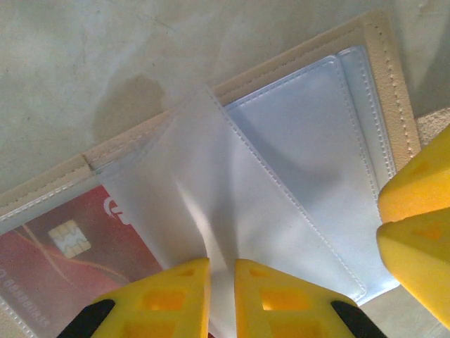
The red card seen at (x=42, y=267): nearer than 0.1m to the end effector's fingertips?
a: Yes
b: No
a
